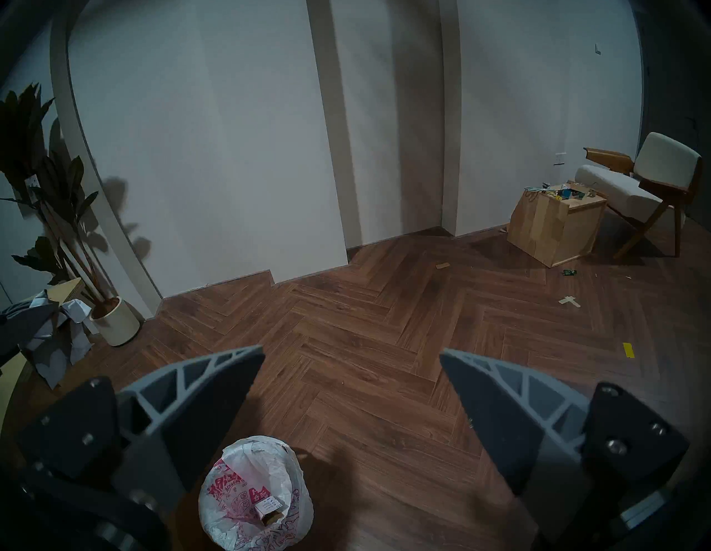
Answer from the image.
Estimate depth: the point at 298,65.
approx. 44.7 in
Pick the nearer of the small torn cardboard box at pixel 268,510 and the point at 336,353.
the small torn cardboard box at pixel 268,510
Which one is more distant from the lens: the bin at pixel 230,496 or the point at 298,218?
the point at 298,218
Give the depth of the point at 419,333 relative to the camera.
approx. 47.5 in
